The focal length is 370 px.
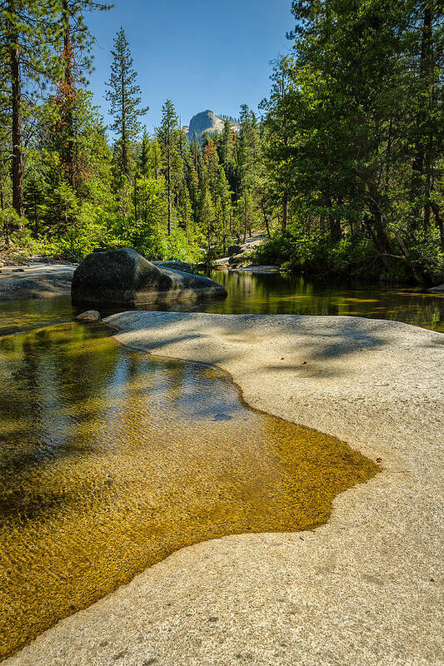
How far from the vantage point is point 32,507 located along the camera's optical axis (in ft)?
7.56

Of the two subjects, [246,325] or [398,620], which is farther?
[246,325]

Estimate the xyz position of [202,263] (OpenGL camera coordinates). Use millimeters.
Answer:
(-1992, 7232, -38156)

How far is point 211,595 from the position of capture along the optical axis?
5.23ft

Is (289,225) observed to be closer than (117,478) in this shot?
No

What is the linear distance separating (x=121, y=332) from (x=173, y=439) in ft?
15.0

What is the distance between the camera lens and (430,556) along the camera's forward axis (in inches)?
70.3

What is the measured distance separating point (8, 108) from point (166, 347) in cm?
1518

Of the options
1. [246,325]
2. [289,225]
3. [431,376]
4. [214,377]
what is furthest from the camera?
[289,225]

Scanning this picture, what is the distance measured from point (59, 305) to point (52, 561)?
957 centimetres

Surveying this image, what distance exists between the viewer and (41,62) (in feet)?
47.8

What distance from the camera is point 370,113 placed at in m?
14.7

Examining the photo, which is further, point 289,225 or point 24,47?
point 289,225

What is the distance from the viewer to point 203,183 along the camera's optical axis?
61.1 m

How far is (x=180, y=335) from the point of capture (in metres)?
6.71

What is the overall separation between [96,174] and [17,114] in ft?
21.6

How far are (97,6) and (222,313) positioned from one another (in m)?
18.3

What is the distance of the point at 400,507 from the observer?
219 cm

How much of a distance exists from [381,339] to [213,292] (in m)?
8.58

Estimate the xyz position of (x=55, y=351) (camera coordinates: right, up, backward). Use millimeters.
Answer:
(-2729, -307, -6012)

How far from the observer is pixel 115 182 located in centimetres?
3269

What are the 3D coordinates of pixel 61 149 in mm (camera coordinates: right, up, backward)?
(-8358, 9548, -19078)

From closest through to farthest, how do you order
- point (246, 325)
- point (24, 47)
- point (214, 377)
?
point (214, 377), point (246, 325), point (24, 47)
